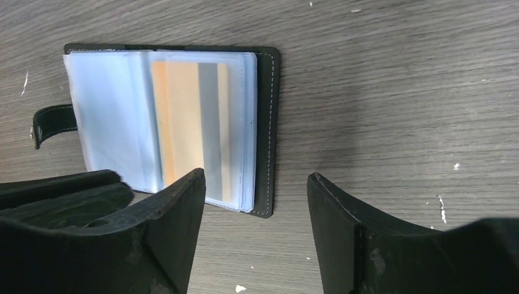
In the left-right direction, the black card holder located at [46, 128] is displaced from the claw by 14.8 centimetres left.
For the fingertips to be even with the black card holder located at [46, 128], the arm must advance 4.4 centimetres.
